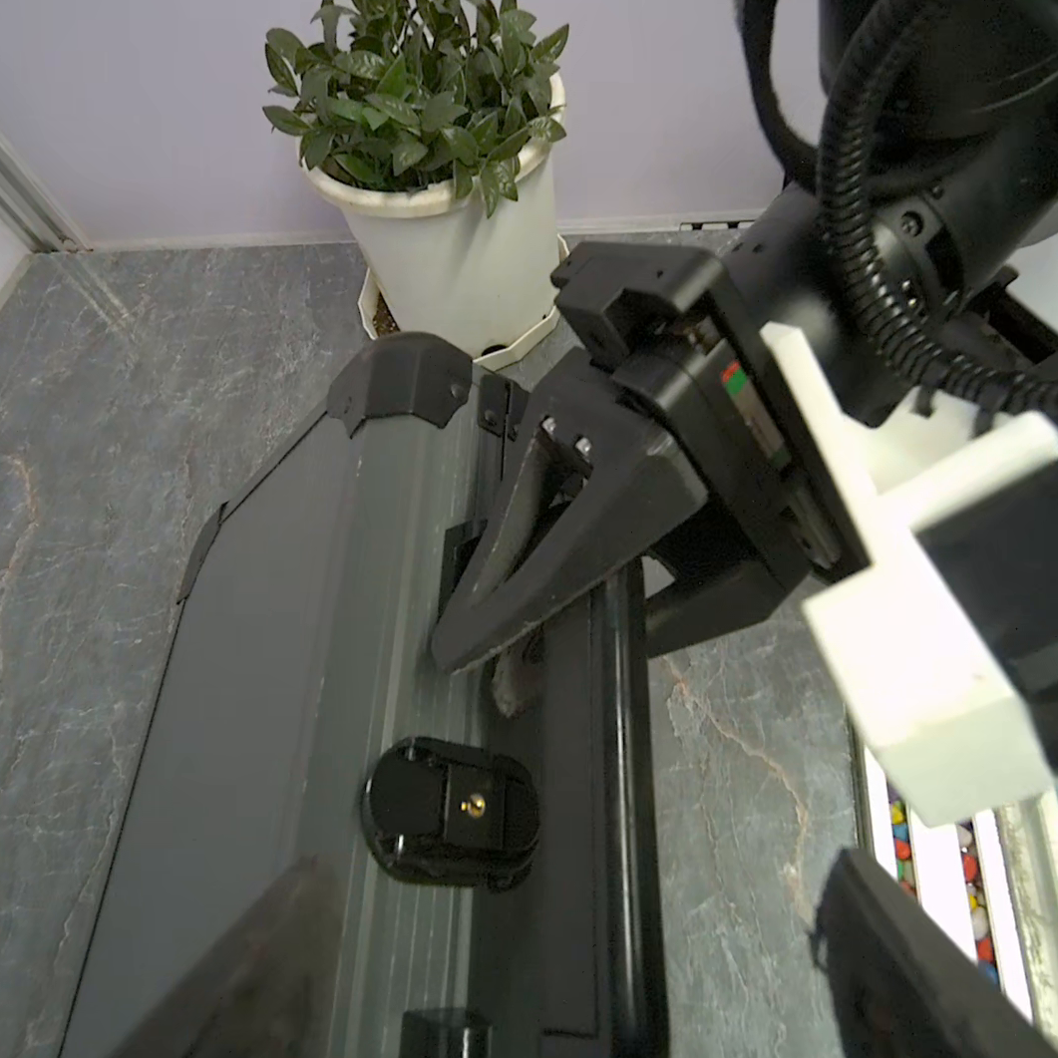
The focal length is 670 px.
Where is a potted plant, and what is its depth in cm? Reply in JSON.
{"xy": [426, 87], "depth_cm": 37.0}
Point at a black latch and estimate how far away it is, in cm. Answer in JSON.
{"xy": [452, 814], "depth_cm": 15.0}
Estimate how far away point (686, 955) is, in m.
0.309
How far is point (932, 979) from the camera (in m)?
0.070
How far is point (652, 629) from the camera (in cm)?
16.9
